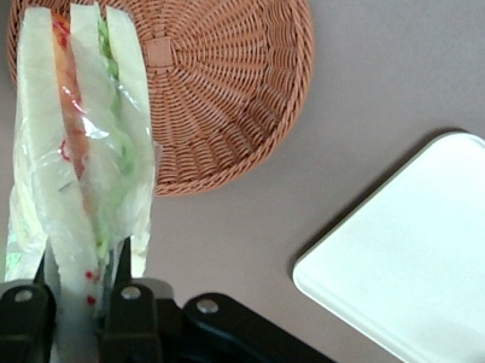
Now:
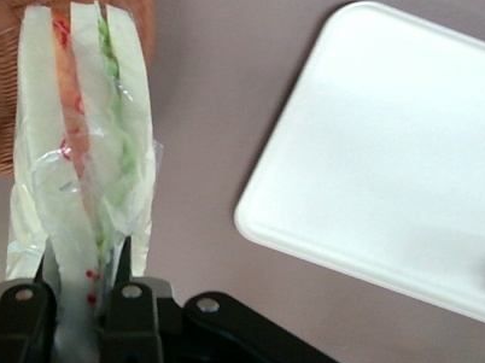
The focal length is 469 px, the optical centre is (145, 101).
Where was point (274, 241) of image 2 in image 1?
[316, 295]
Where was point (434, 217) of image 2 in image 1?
[455, 312]
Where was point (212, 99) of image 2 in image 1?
[311, 170]
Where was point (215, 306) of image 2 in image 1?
on the gripper
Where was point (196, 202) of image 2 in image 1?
[262, 246]
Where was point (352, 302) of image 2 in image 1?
[360, 358]
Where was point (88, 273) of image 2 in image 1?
moved
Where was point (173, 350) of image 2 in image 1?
on the gripper
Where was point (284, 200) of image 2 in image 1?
[337, 266]
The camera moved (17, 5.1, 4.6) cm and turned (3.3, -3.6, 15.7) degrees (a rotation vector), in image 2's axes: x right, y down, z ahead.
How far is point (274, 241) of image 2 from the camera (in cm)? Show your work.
In image 1: (316, 295)
Lens distortion: small
Without the rotation = (316, 295) rotated by (-3.3, 3.6, -15.7) degrees = (407, 272)
Parallax in x = 407 - 274 = 133 px
Pixels from centre = 407 - 145 = 262 px
Depth = (focal length × move right - pixels from centre × move ahead) / parallax = (469 × 17 - 262 × 4.6) / 133 = (7973 - 1205.2) / 133 = 6767.8 / 133 = 50.9 cm
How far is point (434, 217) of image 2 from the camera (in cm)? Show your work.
In image 1: (455, 312)
Lens distortion: small
Without the rotation = (455, 312) rotated by (-3.3, 3.6, -15.7) degrees = (561, 252)
Parallax in x = 561 - 434 = 127 px
Pixels from centre = 561 - 145 = 416 px
Depth = (focal length × move right - pixels from centre × move ahead) / parallax = (469 × 17 - 416 × 4.6) / 127 = (7973 - 1913.6) / 127 = 6059.4 / 127 = 47.7 cm
